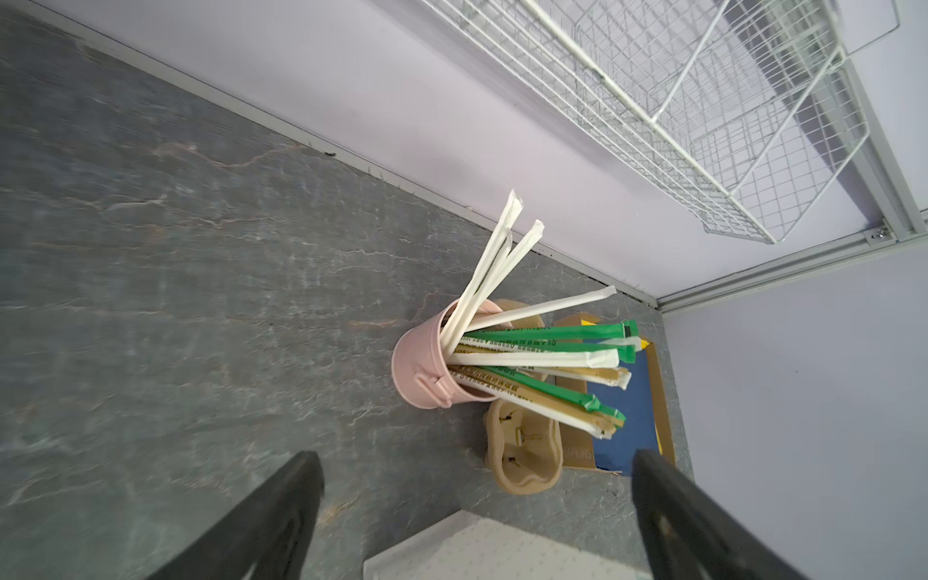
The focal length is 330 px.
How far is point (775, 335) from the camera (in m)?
0.64
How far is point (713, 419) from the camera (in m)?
0.68
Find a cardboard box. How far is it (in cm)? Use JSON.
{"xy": [575, 440], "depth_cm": 45.1}
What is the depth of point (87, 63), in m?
0.30
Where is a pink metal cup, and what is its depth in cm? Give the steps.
Location: (423, 381)
Edges: (418, 325), (451, 404)
Apparent span = √((451 − 418)² + (404 − 325)²) = 86 px
Real span ≈ 7.9 cm
Distance = focal length × real span ÷ apparent span = 330 × 7.9 ÷ 86 = 30.3 cm
